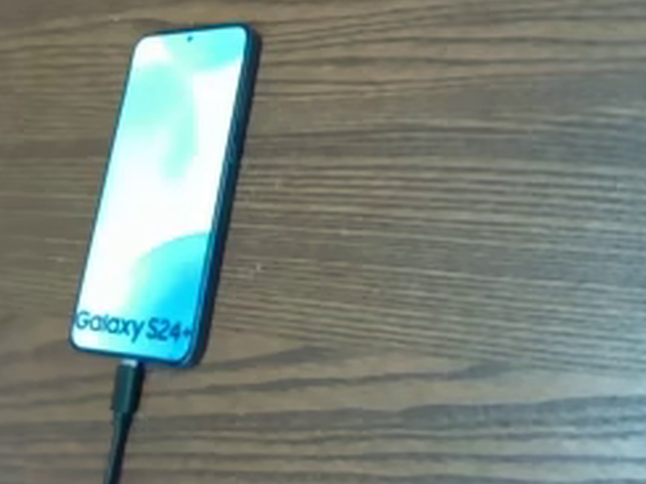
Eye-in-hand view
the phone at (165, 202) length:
16cm
